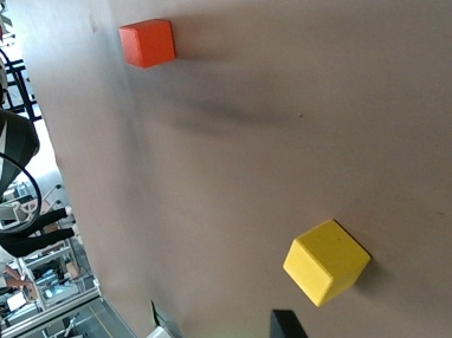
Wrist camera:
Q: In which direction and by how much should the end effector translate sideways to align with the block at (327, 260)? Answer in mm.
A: right by 148
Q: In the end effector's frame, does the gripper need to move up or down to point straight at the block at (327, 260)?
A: down
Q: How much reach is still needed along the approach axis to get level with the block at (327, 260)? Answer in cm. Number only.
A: 22.6
